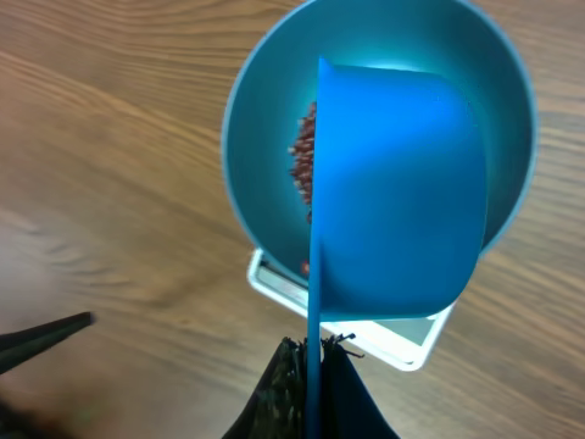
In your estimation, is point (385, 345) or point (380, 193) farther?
point (385, 345)

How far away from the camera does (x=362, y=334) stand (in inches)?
11.54

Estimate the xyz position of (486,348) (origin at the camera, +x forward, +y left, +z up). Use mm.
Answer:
(273, -140, -92)

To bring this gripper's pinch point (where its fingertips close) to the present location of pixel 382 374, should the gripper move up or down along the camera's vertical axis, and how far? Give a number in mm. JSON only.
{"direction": "down", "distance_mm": 86}

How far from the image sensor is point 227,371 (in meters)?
0.356

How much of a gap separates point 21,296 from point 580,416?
534 millimetres

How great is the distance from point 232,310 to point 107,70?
265 millimetres

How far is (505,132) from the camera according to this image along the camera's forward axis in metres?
0.203

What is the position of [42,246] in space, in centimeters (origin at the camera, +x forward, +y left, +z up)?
(44.0, 26.6, -2.9)

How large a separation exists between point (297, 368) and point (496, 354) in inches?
9.91

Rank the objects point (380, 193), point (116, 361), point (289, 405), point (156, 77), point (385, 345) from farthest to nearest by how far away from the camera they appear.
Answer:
point (116, 361) > point (156, 77) > point (385, 345) > point (380, 193) > point (289, 405)

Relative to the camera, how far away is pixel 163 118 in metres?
0.375

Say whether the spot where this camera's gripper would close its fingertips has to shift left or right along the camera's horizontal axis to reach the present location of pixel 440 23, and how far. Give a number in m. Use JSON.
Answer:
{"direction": "right", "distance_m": 0.072}

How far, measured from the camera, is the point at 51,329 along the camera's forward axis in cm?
20.8

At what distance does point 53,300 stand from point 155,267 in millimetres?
141

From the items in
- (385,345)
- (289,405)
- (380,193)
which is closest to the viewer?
(289,405)

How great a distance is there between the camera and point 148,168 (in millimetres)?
383

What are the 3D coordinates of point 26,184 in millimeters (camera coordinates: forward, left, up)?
(447, 287, 38)

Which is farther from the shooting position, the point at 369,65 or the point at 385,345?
the point at 385,345

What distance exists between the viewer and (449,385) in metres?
0.284

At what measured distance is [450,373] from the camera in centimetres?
28.3

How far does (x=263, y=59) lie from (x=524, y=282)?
0.226m

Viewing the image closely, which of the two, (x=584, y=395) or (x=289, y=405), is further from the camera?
(x=584, y=395)

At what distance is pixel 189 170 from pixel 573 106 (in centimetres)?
30.5

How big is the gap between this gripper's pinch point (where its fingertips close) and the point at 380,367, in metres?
0.232

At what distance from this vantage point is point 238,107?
0.771 ft

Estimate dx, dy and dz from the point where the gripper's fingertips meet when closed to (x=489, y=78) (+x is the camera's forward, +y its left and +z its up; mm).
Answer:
(109, -99, 110)
